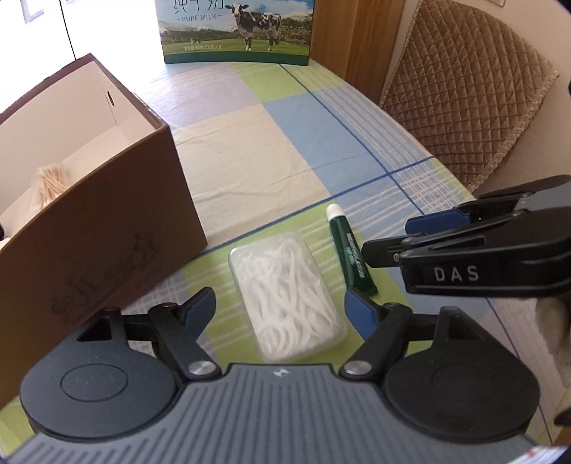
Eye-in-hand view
Taking depth into account, what's the distance between pixel (403, 329) and pixel (140, 160)?
=> 0.132 metres
How far away does the brown cardboard box seen at (107, 221) sit from the point where this was shot? If something is missing from the image, reply "can't see it".
=> 0.117 metres
Work out how far pixel (263, 170) is from pixel (353, 162).
=> 0.098 metres
